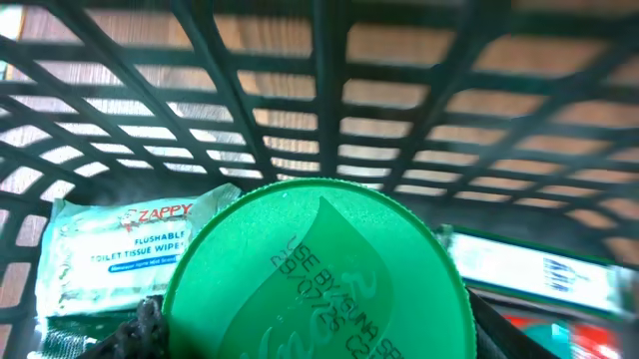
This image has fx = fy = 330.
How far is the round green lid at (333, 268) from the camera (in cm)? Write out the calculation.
Physical span ≈ 6.4 cm
Endpoints: (177, 268), (454, 268)
Span in the image = 454 - 177 = 277 px
Depth = focal length · physical span / span in the image = 330 · 6.4 / 277 = 7.6 cm
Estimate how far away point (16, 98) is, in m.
0.141
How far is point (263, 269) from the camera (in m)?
0.074
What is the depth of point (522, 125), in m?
0.114
